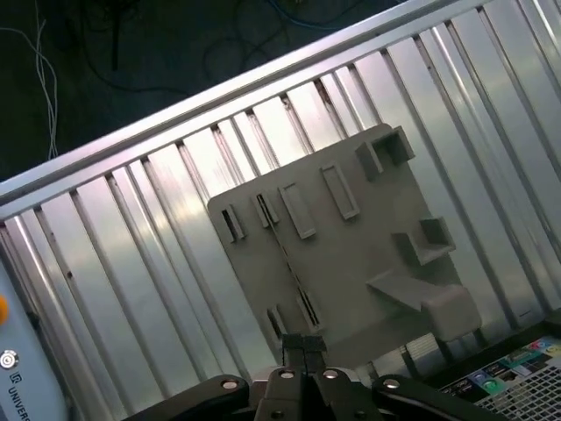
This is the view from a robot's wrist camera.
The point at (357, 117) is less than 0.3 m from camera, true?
No.
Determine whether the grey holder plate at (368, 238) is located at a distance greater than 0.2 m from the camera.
Yes.
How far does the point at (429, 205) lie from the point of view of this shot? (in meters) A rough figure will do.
0.36 m.
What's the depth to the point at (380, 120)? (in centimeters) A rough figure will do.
37 cm.
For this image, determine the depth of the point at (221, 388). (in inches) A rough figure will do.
4 in.
